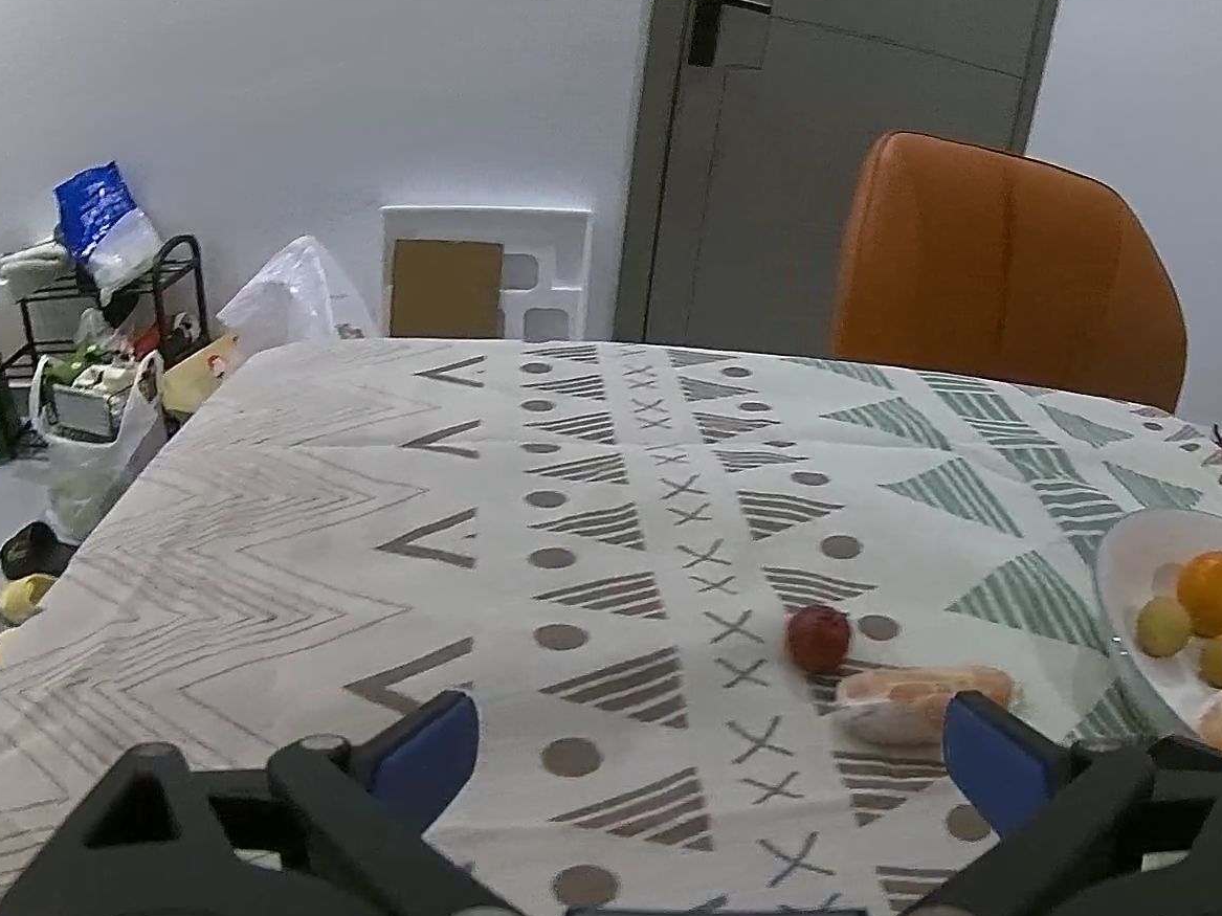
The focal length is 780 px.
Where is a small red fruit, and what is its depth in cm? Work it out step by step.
Location: (819, 634)
Endpoints: (818, 605), (818, 677)
Size in the image = 677 − 605 = 72 px
Physical size ≈ 2.6 cm
Distance from the camera = focal length × physical size ÷ size in the image = 780 × 2.6 ÷ 72 = 28.2 cm
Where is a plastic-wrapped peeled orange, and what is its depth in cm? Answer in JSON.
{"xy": [920, 705], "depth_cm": 24.8}
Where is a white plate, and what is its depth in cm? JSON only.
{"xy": [1129, 550], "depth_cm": 32.6}
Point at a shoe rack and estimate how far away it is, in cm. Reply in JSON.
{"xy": [85, 309], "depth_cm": 131.2}
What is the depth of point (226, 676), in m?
0.226
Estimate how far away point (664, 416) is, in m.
0.428
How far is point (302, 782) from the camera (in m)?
0.080
